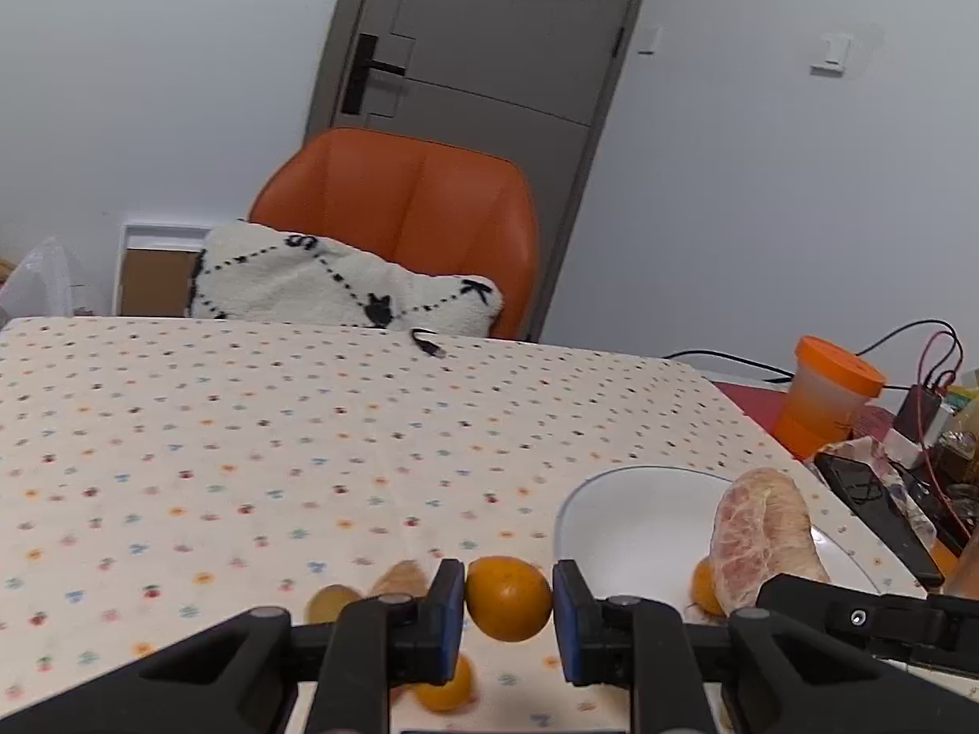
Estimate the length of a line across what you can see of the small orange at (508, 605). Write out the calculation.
Real size ≈ 2.1 cm
Opposite edges: (508, 557), (508, 641)
Size in pixels = 641 - 557 = 84 px
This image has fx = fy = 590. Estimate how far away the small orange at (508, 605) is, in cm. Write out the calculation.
Distance = focal length · real size / size in pixels = 590 · 2.1 / 84 = 14.8 cm
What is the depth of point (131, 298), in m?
1.300
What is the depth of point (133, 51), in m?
1.039
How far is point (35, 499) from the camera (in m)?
0.223
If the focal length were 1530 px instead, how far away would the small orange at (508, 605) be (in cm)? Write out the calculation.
Distance = focal length · real size / size in pixels = 1530 · 2.1 / 84 = 38.2 cm
